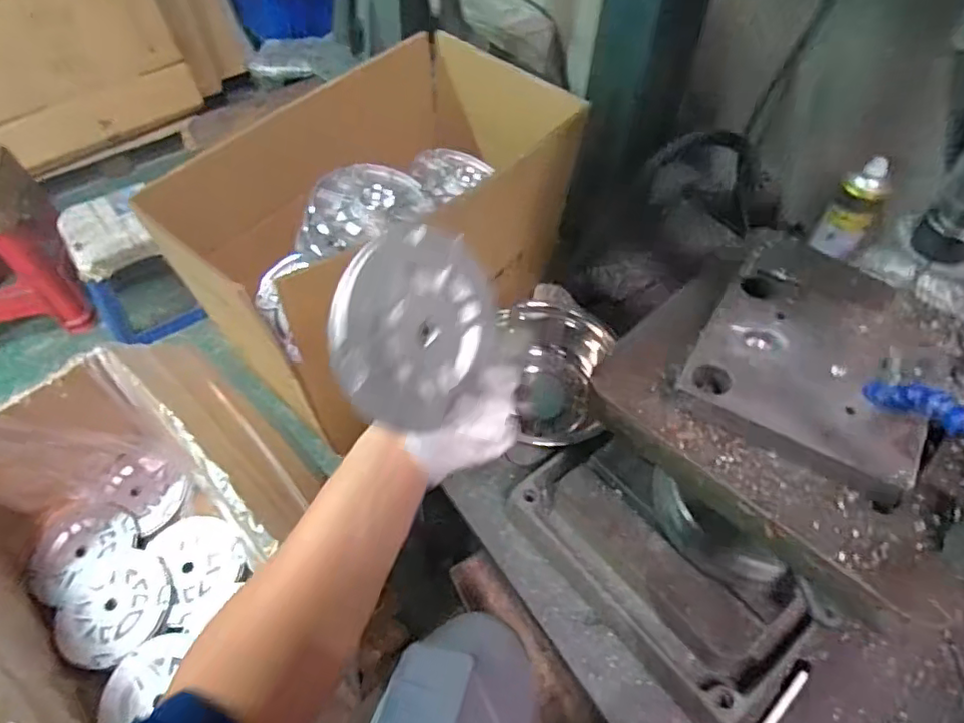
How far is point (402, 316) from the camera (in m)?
0.395
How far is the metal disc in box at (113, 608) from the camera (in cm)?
74.8
